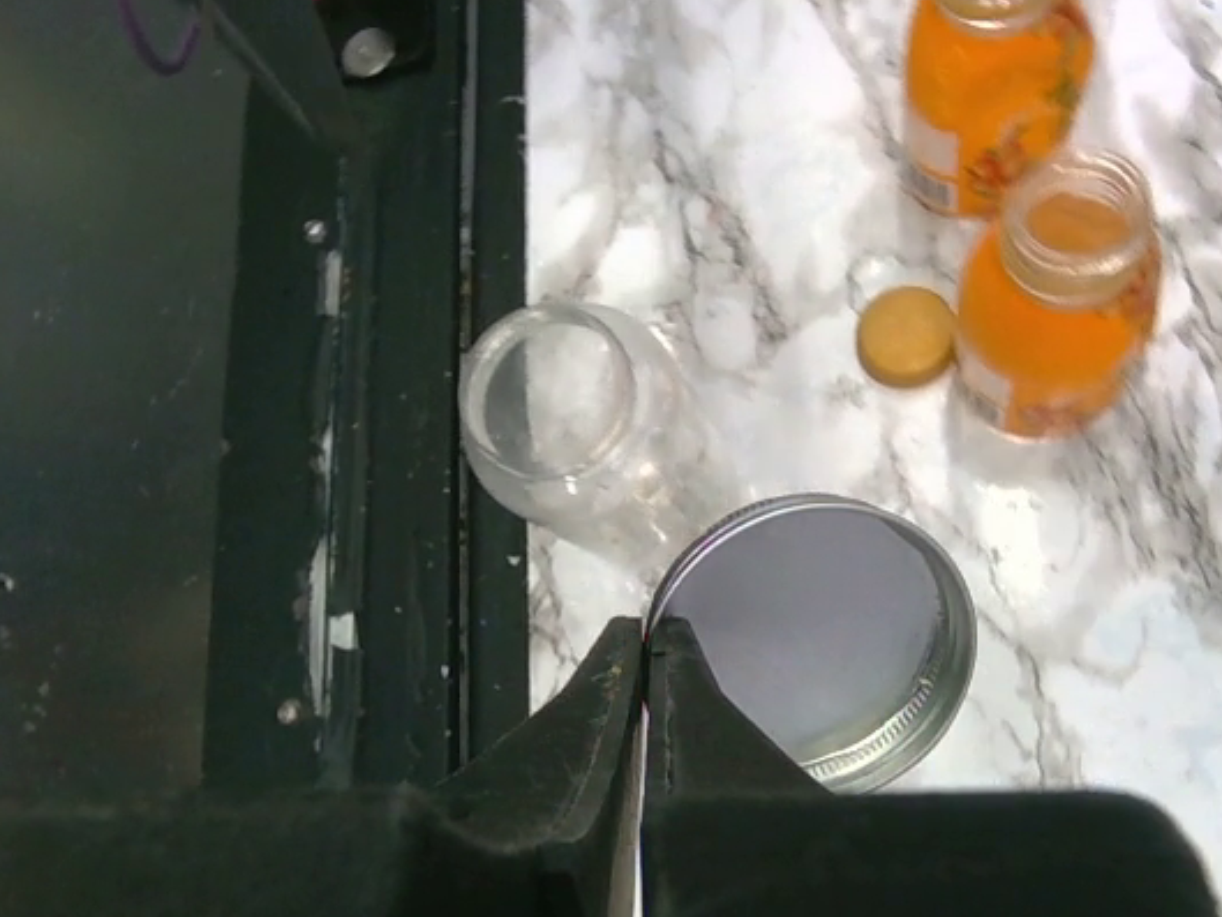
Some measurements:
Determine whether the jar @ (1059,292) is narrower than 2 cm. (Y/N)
N
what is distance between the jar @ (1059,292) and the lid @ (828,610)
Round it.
approx. 16 cm
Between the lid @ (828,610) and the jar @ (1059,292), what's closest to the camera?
the lid
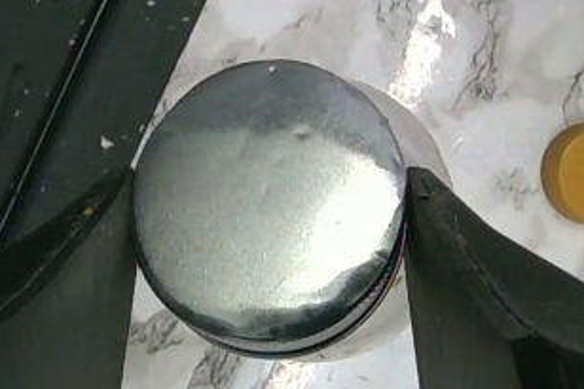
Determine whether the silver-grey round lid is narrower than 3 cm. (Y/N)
N
